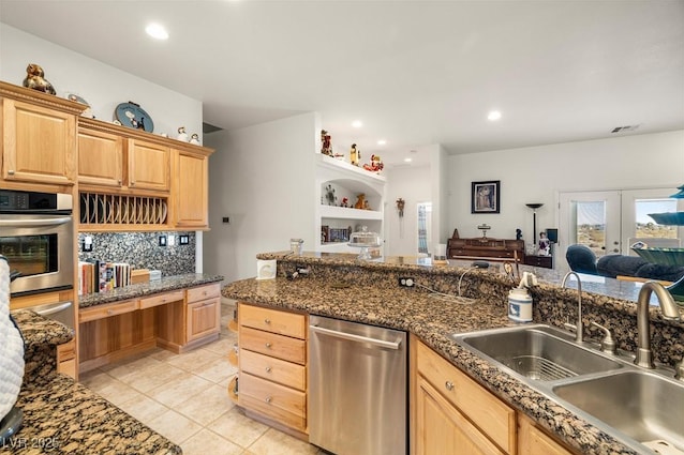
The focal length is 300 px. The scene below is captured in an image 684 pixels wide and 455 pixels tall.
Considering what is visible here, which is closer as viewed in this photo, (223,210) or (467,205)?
(223,210)

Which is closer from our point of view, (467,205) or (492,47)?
(492,47)

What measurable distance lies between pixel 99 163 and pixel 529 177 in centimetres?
679

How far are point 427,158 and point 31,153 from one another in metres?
6.33

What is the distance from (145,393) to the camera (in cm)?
246

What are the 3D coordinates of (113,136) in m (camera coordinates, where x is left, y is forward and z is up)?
(2.08, 2.73, 0.83)

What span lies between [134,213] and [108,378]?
1.53 meters

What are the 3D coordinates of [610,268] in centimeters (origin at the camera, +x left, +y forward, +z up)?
(-307, 341, -46)

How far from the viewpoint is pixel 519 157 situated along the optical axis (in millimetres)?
6055

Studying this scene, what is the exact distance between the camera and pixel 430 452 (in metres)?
1.32

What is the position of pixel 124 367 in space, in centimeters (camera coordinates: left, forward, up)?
(209, 289, -136)

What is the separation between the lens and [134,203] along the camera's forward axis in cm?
304

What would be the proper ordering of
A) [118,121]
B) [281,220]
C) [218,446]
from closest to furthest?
1. [218,446]
2. [118,121]
3. [281,220]

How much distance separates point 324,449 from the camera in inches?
69.4

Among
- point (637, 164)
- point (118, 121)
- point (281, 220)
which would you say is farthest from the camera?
point (637, 164)

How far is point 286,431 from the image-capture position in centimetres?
197

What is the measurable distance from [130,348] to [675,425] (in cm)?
400

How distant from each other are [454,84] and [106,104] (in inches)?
141

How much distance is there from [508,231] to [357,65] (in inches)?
194

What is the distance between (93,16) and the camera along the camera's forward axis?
225 cm

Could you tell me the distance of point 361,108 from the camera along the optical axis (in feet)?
13.2

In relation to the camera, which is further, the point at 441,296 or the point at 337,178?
the point at 337,178

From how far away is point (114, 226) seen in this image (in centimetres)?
278
